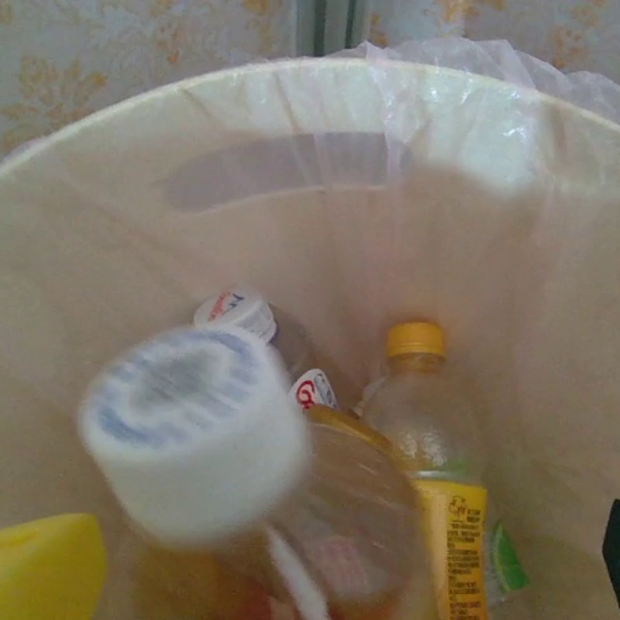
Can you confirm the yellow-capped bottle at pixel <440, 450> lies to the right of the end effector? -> yes
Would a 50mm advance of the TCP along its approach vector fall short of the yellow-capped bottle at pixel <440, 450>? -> yes
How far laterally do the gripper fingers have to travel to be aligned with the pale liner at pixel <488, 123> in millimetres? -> right 42
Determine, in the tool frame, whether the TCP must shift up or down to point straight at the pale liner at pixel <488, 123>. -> up
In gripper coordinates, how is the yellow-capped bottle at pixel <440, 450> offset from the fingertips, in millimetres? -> right 41, down 85, forward 127
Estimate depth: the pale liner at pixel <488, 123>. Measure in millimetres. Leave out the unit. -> 166
